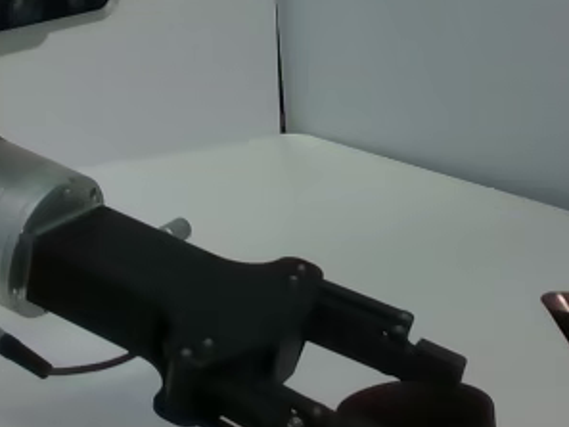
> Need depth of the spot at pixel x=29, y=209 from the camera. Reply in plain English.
It's 41 cm away.
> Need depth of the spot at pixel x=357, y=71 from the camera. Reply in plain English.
It's 93 cm away.
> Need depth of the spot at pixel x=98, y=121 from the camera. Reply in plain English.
It's 93 cm away.
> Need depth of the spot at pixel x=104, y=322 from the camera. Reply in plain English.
It's 40 cm away.
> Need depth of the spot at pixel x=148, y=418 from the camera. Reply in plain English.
It's 49 cm away.
